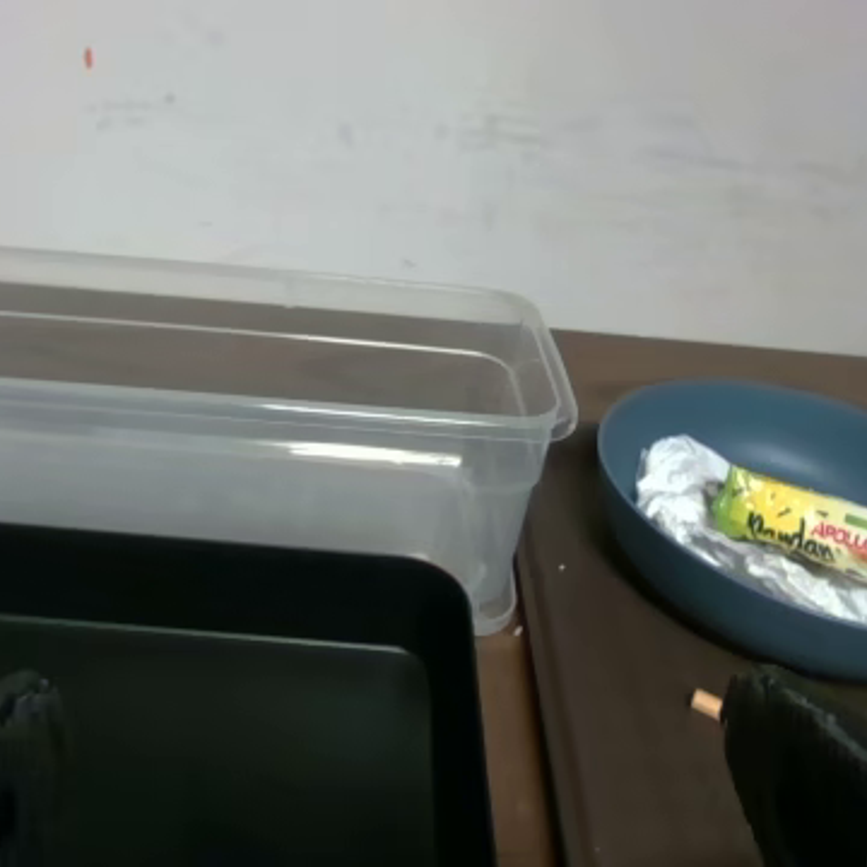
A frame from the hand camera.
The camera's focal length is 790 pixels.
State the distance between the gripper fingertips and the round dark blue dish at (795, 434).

Roughly 16.3 in.

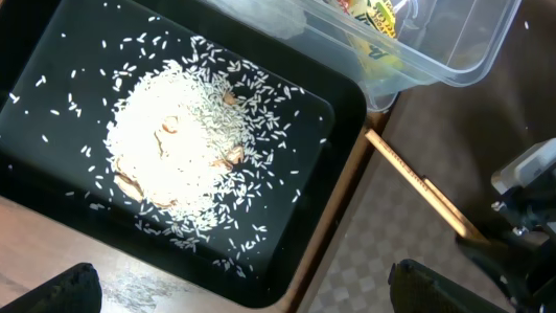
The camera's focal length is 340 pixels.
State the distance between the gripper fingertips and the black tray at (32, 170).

Roughly 9.5 in.

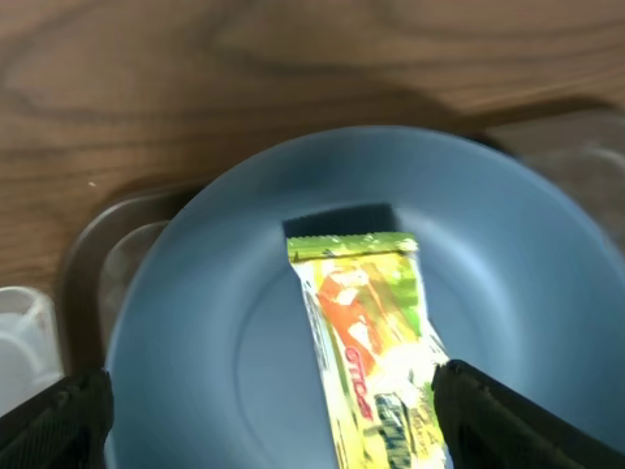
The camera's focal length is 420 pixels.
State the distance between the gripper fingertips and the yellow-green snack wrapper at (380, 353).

Roughly 3.7 in.

